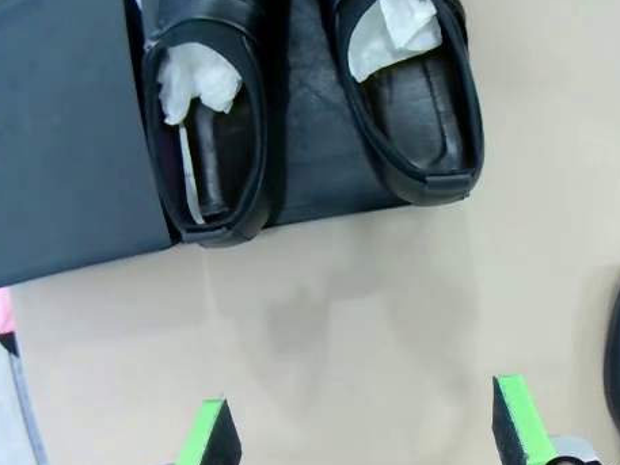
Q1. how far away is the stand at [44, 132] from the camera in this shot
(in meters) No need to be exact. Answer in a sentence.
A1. In camera coordinates, the stand at [44, 132] has a depth of 0.35 m.

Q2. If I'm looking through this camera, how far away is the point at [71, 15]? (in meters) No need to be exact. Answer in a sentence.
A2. The point at [71, 15] lies at roughly 0.33 m from the camera.

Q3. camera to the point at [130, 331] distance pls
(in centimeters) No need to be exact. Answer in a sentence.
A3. The point at [130, 331] is at a depth of 43 cm.

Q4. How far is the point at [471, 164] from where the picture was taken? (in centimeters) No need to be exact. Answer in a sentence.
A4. The depth of the point at [471, 164] is 26 cm.

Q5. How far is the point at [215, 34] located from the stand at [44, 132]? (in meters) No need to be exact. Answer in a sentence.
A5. The point at [215, 34] and the stand at [44, 132] sit about 0.20 m from each other.

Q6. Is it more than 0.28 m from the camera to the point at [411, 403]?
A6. Yes

